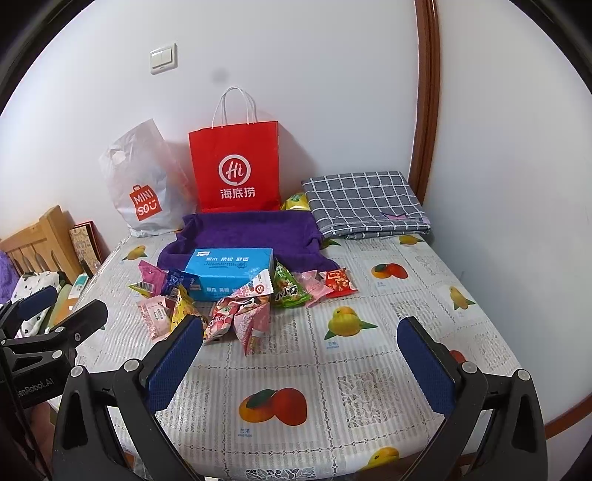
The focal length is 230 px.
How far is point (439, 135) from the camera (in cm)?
56.2
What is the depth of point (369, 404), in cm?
23.3
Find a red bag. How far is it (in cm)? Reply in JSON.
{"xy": [235, 159], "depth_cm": 52.8}
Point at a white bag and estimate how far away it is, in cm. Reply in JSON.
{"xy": [147, 182], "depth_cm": 48.1}
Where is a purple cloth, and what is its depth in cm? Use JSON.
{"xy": [291, 232], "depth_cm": 57.0}
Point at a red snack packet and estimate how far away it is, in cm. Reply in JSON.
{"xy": [336, 279], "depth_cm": 40.3}
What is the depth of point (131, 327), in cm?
31.3
